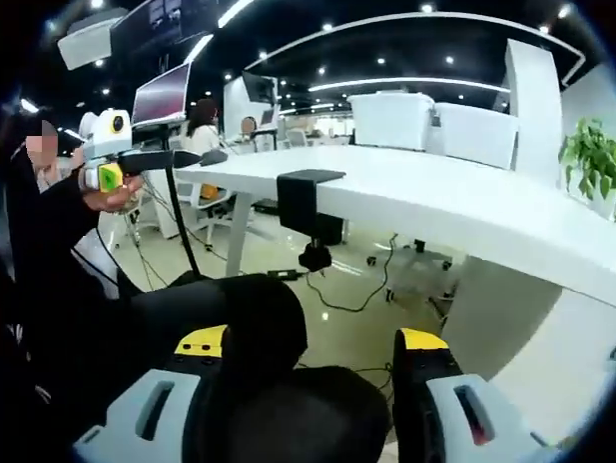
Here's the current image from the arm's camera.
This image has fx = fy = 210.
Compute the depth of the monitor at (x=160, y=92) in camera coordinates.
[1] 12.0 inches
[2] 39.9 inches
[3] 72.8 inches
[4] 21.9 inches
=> 4
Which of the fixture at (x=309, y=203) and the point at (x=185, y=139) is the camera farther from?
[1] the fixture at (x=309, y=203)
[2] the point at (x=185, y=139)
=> 2
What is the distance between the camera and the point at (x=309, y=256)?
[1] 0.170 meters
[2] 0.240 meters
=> 2
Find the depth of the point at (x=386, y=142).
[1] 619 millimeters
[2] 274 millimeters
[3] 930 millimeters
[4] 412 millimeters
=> 3
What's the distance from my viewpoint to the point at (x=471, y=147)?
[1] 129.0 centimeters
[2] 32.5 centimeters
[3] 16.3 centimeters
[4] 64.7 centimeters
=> 4
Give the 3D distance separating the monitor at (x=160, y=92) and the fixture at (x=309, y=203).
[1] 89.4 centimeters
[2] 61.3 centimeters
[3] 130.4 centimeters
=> 1
